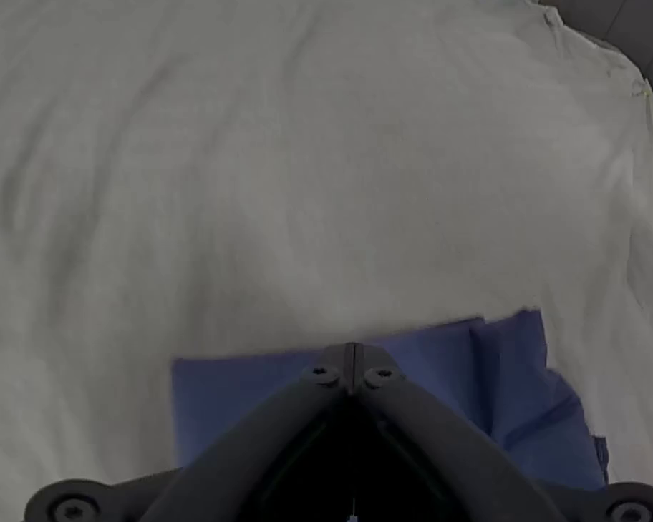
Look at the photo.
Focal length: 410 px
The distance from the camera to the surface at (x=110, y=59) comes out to 33.5 cm.
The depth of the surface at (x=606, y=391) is 25.0 cm.
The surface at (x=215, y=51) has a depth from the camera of 37.9 cm.
